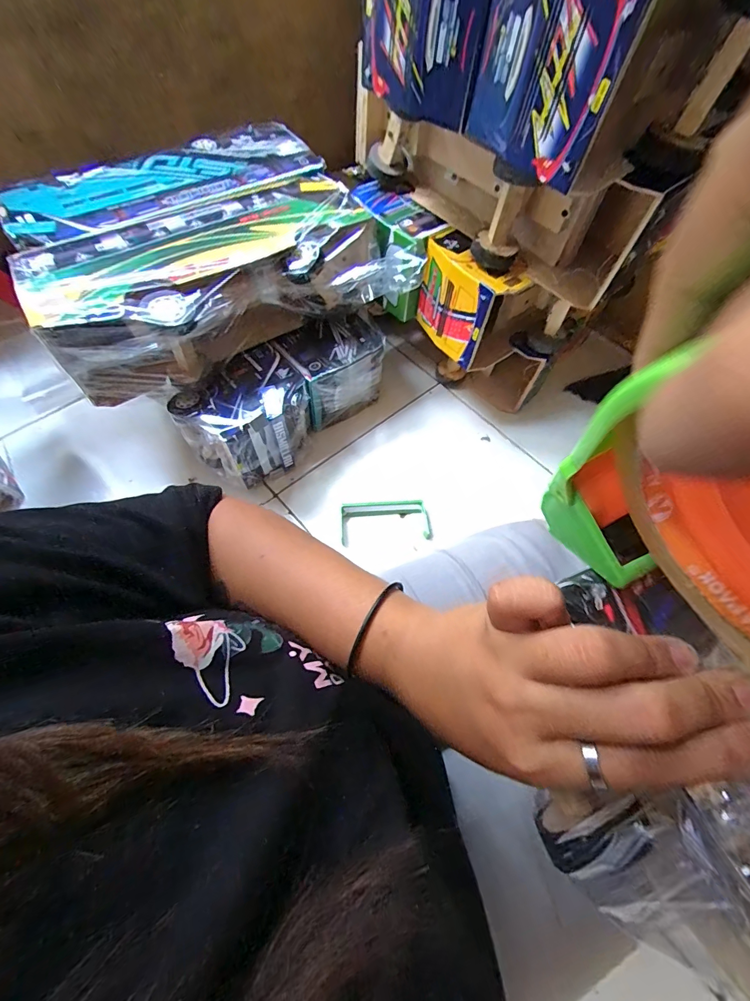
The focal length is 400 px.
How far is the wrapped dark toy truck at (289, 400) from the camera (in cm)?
66.3
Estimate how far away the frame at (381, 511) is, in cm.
65.9
